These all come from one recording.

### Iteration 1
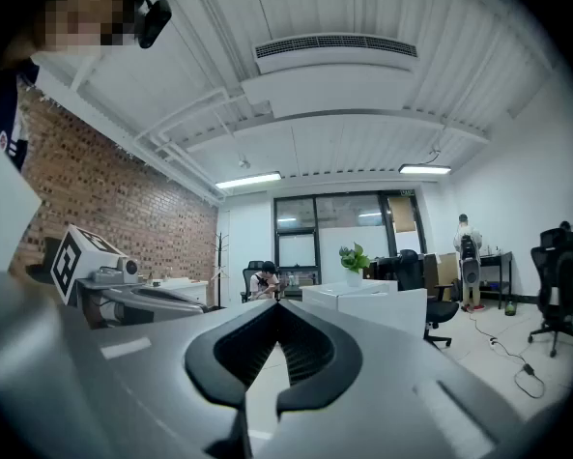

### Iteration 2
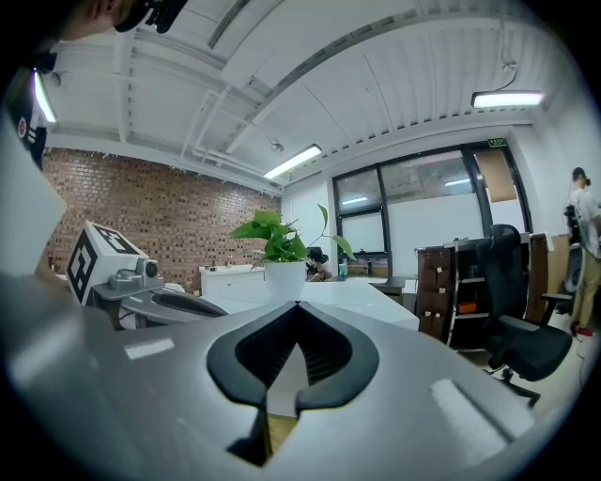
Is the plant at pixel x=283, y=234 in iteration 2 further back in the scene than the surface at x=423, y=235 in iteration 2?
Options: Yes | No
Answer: No
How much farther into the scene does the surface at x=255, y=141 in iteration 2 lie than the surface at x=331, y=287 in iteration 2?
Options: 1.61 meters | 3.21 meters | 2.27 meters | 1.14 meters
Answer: 1.61 meters
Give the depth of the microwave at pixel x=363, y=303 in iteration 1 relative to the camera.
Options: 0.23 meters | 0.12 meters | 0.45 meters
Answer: 0.45 meters
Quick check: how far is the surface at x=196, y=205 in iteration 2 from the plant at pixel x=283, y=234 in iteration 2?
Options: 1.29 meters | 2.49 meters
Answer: 2.49 meters
